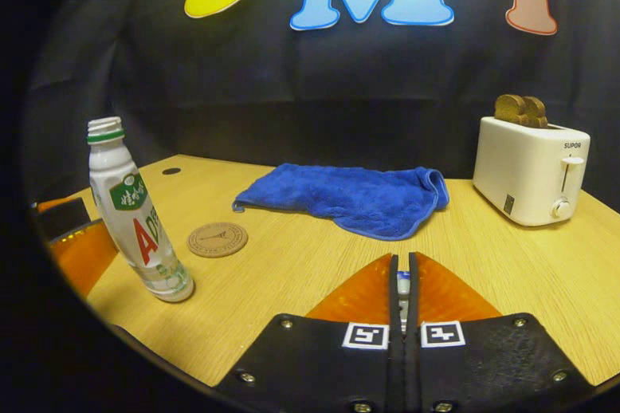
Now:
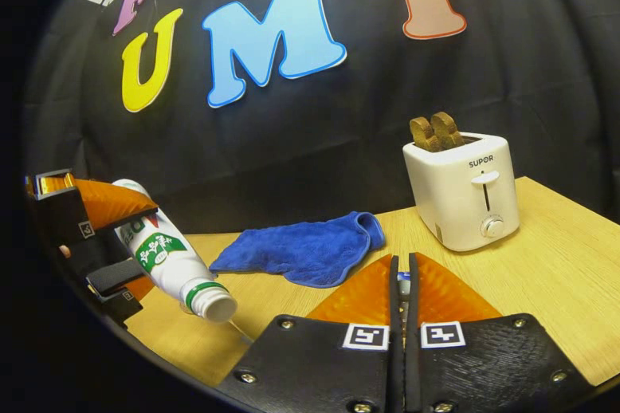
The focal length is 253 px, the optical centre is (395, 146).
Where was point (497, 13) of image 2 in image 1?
[584, 29]
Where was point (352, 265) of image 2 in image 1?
[421, 220]
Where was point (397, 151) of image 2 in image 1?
[470, 121]
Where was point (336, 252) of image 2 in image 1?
[401, 204]
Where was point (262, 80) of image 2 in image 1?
[360, 17]
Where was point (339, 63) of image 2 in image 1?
[444, 24]
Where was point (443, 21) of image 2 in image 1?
[539, 20]
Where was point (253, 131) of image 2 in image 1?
[331, 64]
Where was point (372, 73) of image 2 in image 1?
[467, 44]
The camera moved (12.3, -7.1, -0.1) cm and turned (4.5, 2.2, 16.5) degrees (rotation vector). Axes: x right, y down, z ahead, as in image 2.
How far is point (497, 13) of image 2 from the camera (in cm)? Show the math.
Same point in image 1: (584, 29)
Lens distortion: too large to triangulate
Estimated depth: about 55.1 cm
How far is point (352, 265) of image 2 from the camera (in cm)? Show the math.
Same point in image 1: (421, 220)
Lens distortion: too large to triangulate
Estimated depth: about 33.9 cm
